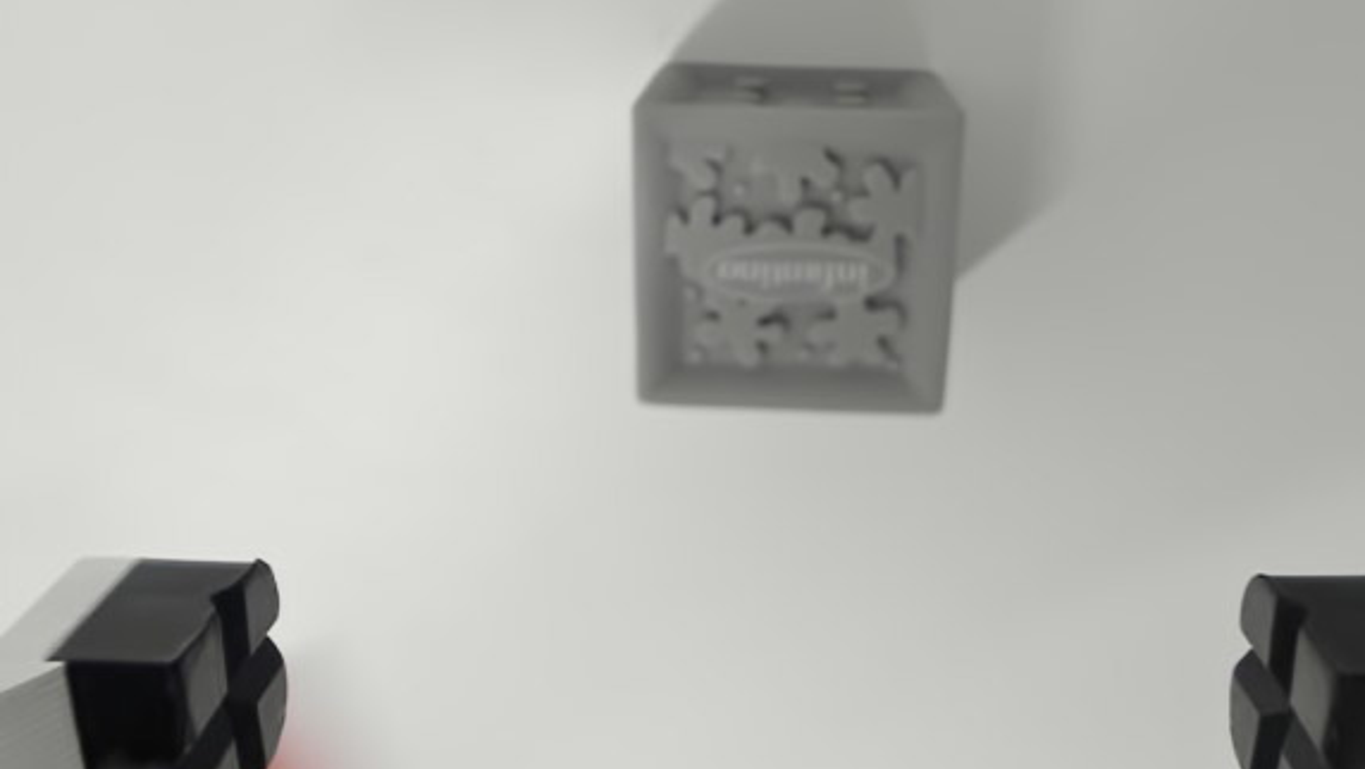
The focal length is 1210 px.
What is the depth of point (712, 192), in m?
0.205
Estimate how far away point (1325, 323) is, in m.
0.261
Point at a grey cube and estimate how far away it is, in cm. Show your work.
Position in the image: (798, 192)
Opposite edges: (636, 233), (956, 242)
Size in pixels = √((956 - 636)² + (242 - 233)²) = 320 px
Physical size ≈ 5.4 cm
Distance = focal length · physical size / size in pixels = 1210 · 5.4 / 320 = 20.4 cm
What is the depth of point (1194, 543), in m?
0.277
